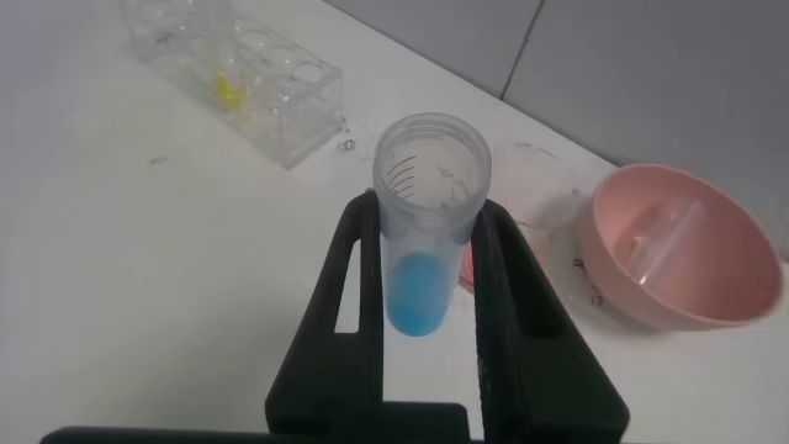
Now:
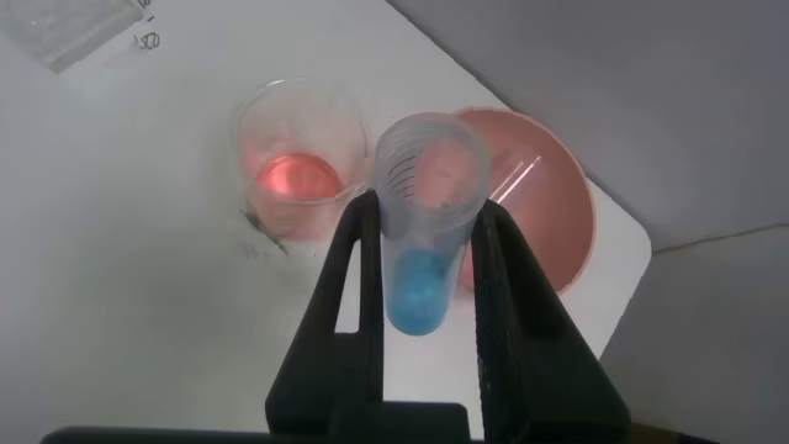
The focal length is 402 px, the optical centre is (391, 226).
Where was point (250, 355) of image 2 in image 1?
[468, 394]
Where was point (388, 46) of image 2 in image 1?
[525, 138]
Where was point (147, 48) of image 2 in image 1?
[347, 150]
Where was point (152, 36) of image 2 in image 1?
[350, 142]
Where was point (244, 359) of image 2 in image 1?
[463, 397]
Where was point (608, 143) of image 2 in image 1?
[749, 194]
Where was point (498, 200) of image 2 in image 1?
[658, 250]
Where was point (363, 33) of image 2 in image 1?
[503, 131]
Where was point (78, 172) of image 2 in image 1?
[307, 238]
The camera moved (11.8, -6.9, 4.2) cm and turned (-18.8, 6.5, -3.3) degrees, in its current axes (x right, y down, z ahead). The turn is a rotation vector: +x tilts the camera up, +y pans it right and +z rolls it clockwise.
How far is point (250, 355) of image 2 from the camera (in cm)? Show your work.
Match in image 1: (468, 394)
Lens distortion: small
With the camera's turn undone = (468, 394) rotated by (18.8, -6.5, 3.3) degrees = (412, 254)
Parallax in x = 412 − 250 = 162 px
Pixels from centre = 412 − 391 = 21 px
Depth = (focal length × move right − pixels from centre × move ahead) / parallax = (402 × 11.8 − 21 × 4.2) / 162 = (4743.6 − 88.2) / 162 = 4655.4 / 162 = 28.7 cm
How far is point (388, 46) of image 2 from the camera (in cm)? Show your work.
Match in image 1: (525, 138)
Lens distortion: small
With the camera's turn undone = (525, 138) rotated by (18.8, -6.5, 3.3) degrees = (499, -3)
Parallax in x = 499 − 388 = 111 px
Pixels from centre = 499 − 391 = 108 px
Depth = (focal length × move right − pixels from centre × move ahead) / parallax = (402 × 11.8 − 108 × 4.2) / 111 = (4743.6 − 453.6) / 111 = 4290 / 111 = 38.6 cm
